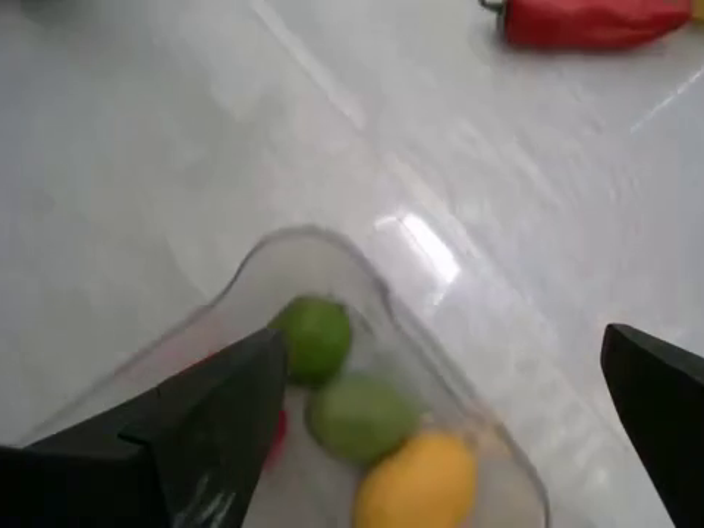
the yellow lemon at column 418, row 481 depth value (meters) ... 0.228
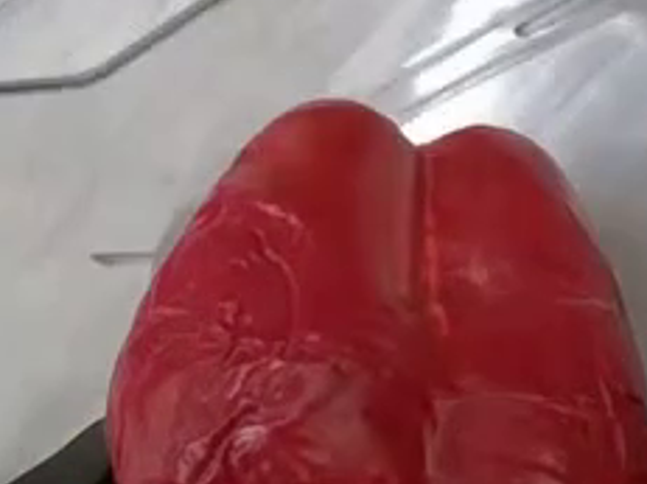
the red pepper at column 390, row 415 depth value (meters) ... 0.081
